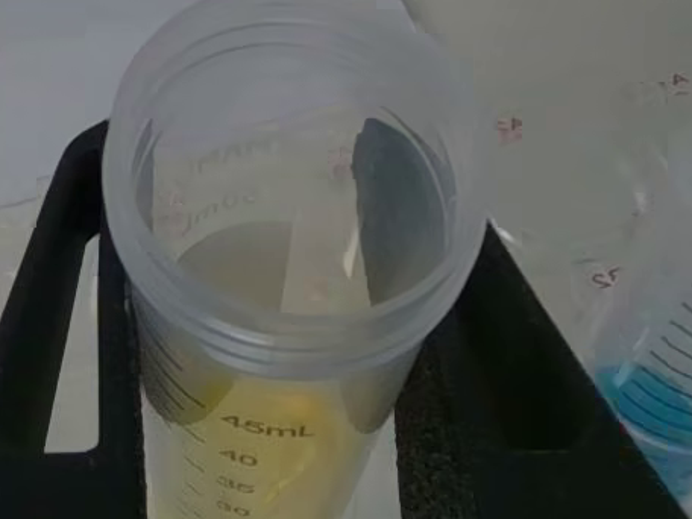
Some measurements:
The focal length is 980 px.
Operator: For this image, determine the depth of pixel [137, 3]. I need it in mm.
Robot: 301 mm.
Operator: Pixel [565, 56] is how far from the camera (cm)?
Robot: 31.2 cm.
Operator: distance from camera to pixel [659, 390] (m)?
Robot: 0.159 m.
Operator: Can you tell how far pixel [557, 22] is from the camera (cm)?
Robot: 31.9 cm.
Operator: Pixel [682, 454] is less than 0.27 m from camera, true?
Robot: Yes.
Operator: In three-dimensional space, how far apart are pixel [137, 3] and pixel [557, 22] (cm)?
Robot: 13.3 cm.
